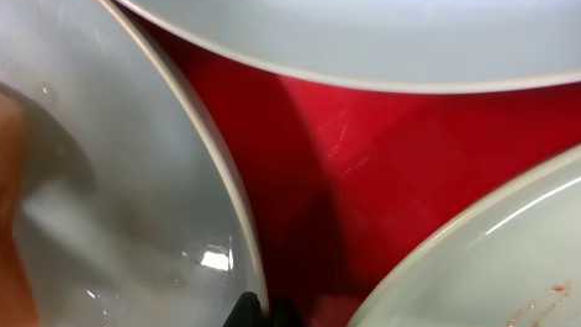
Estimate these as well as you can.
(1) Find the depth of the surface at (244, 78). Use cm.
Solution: 9.4 cm
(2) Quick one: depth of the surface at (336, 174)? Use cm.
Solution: 9.6 cm
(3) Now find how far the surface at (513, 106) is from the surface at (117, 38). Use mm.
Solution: 89 mm
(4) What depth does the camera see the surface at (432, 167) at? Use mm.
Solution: 90 mm
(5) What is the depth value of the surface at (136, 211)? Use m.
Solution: 0.108 m
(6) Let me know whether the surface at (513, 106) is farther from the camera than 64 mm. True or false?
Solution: true
